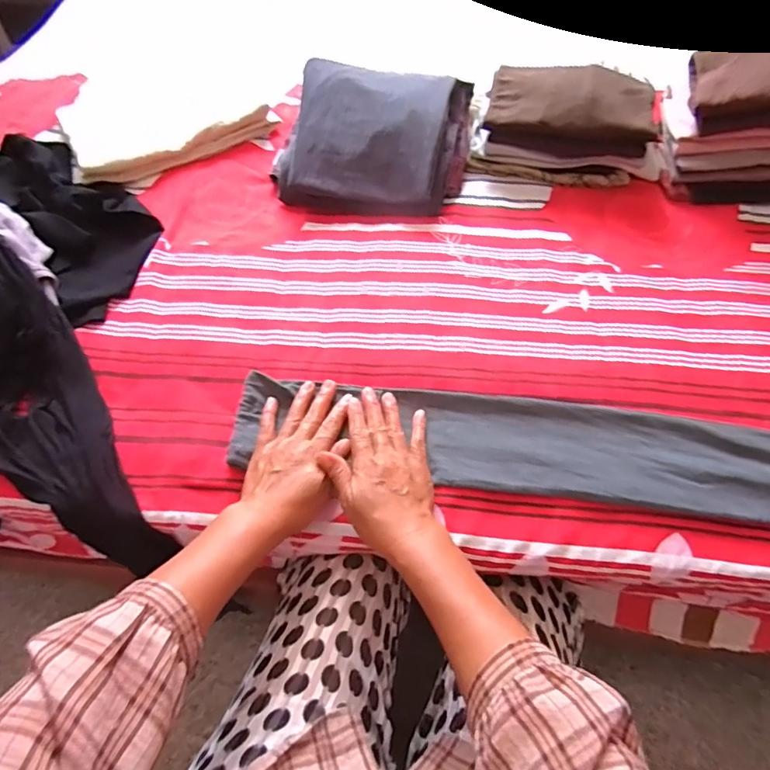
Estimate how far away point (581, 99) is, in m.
0.701
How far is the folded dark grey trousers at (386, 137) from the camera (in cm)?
74.9
